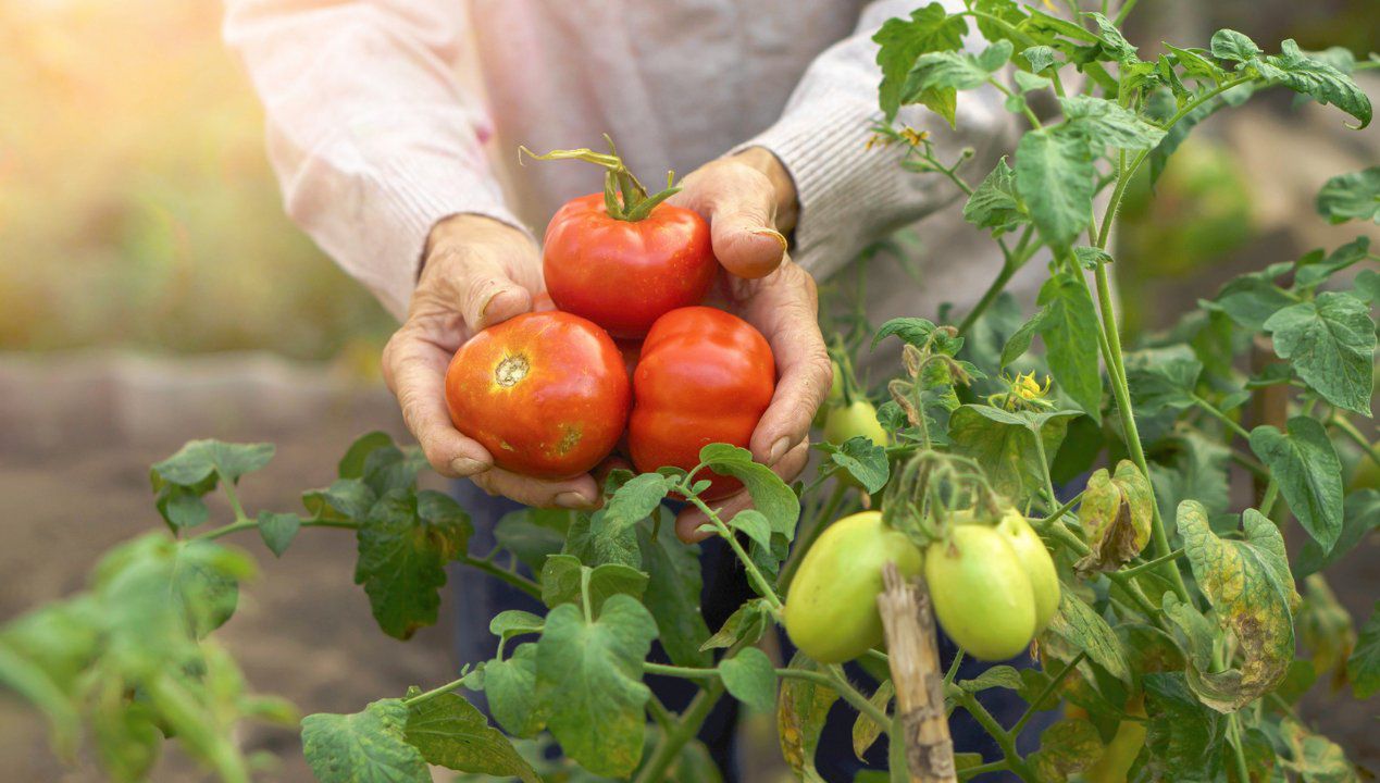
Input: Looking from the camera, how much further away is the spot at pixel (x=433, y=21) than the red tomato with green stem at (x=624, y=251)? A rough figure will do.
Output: Roughly 24 centimetres
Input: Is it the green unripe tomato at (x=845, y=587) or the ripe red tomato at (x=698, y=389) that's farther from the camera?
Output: The ripe red tomato
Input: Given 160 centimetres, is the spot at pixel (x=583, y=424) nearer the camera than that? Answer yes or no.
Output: Yes
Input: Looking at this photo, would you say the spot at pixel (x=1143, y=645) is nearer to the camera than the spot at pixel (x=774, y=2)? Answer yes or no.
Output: Yes
